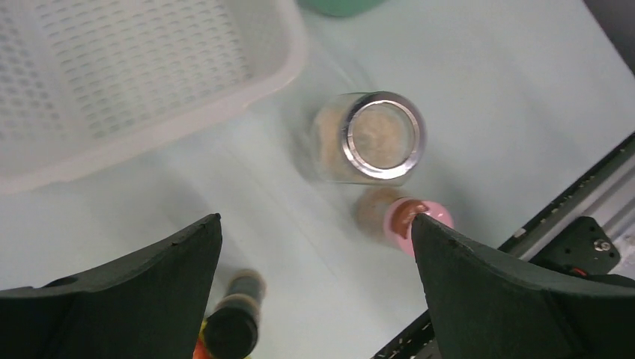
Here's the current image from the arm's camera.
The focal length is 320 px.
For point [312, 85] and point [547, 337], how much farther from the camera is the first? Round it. about 11 inches
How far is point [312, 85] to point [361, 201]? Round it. about 5 inches
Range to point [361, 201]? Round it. about 14 inches
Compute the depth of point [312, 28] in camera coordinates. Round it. about 14 inches
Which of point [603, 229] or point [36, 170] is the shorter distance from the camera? point [36, 170]
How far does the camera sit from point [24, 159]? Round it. about 10 inches
